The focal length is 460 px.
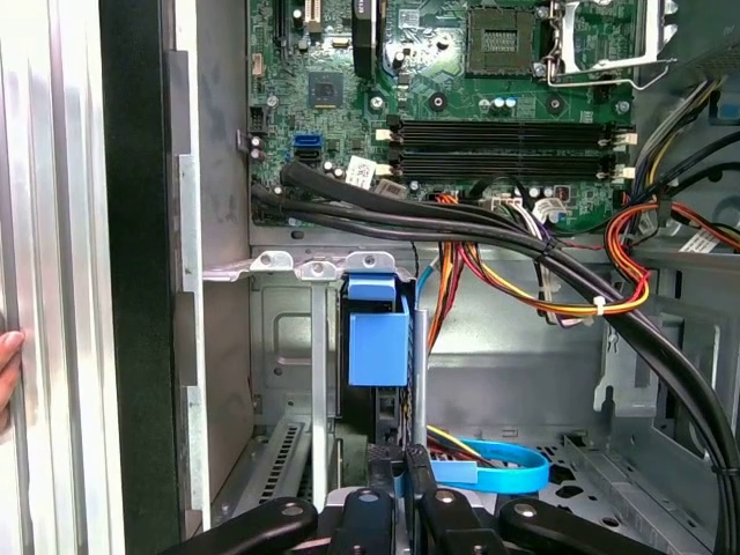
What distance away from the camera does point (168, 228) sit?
0.465ft

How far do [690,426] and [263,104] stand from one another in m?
0.35

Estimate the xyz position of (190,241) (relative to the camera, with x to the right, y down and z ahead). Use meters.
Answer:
(-0.059, -0.014, 0.148)

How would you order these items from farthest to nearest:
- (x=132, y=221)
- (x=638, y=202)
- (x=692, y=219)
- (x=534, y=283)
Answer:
(x=534, y=283) > (x=638, y=202) > (x=692, y=219) > (x=132, y=221)

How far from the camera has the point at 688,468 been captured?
23.7cm

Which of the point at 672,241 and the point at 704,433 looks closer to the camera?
the point at 704,433

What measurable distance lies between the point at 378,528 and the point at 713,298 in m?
0.21

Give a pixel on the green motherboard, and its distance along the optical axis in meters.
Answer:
[509, 68], 0.286 meters

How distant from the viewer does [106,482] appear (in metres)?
0.34

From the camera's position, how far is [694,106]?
0.28 m

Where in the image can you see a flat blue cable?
(497, 473)

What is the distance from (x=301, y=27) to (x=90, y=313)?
0.791 ft

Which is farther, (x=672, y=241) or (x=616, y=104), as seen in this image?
(x=616, y=104)

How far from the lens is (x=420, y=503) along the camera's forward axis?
0.368 feet

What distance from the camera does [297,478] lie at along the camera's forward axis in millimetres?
240

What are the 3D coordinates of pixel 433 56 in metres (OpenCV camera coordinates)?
(0.040, -0.143, 0.287)

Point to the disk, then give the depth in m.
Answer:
[379,341], 0.162 m

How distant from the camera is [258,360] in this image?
31.9 centimetres

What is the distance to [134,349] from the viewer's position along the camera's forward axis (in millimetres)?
145

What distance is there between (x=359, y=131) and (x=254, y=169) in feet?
0.23
